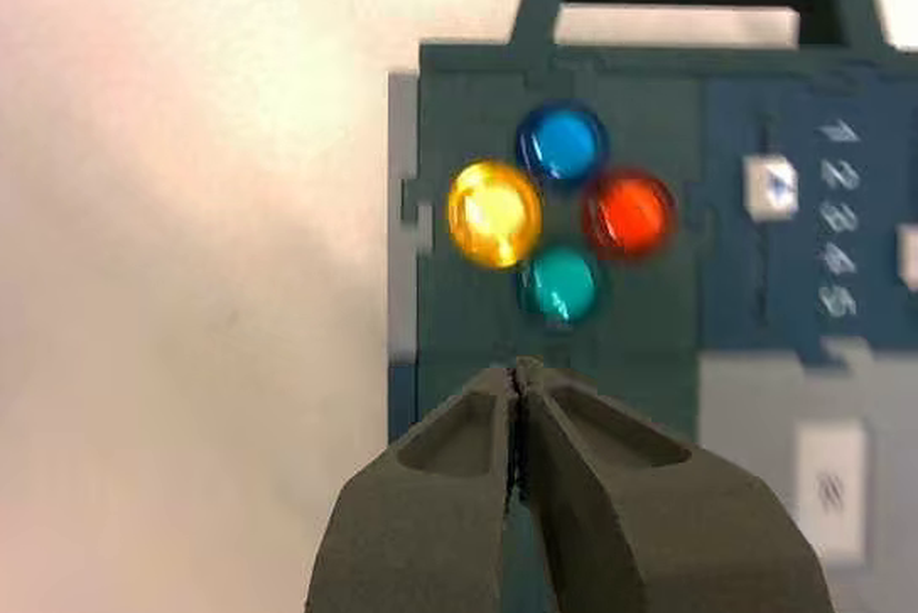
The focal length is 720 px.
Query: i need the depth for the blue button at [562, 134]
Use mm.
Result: Depth: 245 millimeters.
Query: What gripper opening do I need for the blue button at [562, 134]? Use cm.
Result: It measures about 3.0 centimeters.
